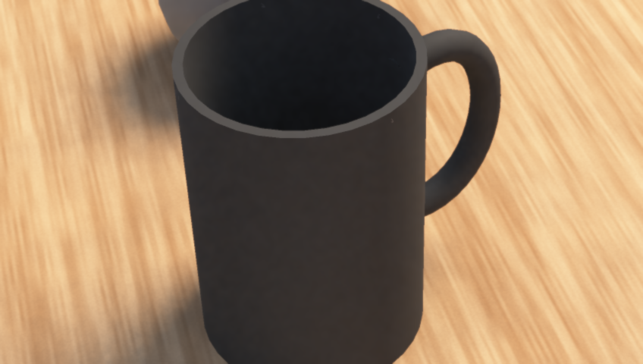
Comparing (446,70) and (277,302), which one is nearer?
(277,302)

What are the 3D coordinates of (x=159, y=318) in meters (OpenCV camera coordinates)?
(-0.052, 0.044, 0.467)

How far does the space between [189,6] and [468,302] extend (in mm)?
148

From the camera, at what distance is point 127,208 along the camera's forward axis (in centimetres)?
50.8

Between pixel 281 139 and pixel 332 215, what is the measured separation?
0.100 feet

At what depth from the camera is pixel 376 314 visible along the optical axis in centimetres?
42.9

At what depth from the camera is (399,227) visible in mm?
415

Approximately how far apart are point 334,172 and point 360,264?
3.7 cm

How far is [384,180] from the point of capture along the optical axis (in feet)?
1.306

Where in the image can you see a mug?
(318, 198)

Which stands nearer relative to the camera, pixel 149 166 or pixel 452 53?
pixel 452 53

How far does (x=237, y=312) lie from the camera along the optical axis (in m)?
0.430

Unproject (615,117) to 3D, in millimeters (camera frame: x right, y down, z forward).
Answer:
(108, -24, 537)

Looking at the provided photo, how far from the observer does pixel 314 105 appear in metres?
0.456

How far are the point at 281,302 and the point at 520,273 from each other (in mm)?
97

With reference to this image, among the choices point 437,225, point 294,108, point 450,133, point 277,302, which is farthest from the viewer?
point 450,133

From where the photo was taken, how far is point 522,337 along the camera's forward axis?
1.497 ft

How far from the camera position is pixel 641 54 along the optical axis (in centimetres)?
56.5
